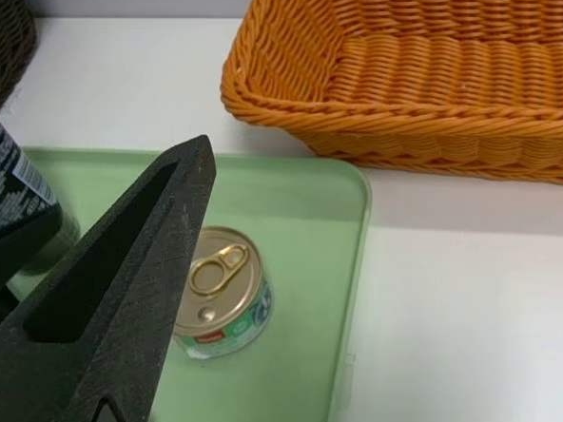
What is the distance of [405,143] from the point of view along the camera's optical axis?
0.36 m

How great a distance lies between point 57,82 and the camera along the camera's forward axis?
544 mm

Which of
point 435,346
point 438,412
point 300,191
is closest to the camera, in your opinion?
point 438,412

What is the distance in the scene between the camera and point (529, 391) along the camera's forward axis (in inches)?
11.95

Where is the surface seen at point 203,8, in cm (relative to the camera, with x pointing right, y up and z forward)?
(-6.6, 17.7, 54.9)

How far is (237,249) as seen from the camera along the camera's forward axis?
1.161ft

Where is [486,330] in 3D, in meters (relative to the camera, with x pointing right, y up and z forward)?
(0.112, -0.066, 0.328)

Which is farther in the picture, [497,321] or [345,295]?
[345,295]

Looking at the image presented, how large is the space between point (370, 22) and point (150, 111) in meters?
0.18

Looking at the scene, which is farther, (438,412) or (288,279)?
(288,279)

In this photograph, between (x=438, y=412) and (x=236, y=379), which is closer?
(x=438, y=412)

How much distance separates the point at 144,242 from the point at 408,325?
0.882ft

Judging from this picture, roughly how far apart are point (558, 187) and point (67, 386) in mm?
359

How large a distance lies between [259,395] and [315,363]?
3.3 cm

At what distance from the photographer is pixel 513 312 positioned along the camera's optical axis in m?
0.33

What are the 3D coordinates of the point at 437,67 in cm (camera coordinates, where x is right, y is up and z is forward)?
(11.5, 10.6, 44.0)

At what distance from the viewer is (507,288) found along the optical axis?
0.34 metres

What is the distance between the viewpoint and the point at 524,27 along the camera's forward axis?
1.417 feet

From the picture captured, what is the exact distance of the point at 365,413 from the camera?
1.048 ft

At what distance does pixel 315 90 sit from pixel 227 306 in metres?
0.18

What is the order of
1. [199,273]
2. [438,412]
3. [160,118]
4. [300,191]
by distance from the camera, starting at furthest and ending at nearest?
1. [160,118]
2. [300,191]
3. [199,273]
4. [438,412]

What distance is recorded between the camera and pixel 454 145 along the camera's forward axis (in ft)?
1.14

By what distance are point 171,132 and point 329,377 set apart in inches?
9.10
